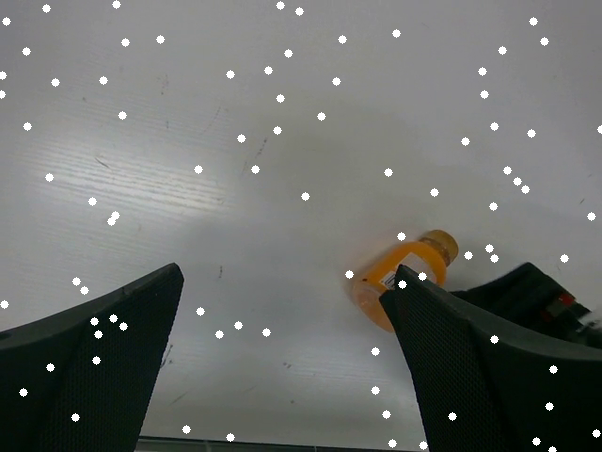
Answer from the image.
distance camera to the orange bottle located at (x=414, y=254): 0.360 meters
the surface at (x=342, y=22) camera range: 0.386 meters
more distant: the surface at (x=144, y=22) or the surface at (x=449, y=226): the surface at (x=449, y=226)
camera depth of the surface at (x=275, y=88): 0.369 meters
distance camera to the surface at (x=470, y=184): 0.434 meters
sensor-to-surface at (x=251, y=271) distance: 0.367 meters
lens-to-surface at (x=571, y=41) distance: 0.469 meters
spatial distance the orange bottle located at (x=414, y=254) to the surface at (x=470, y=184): 0.140 meters
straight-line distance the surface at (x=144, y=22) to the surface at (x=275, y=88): 0.132 meters
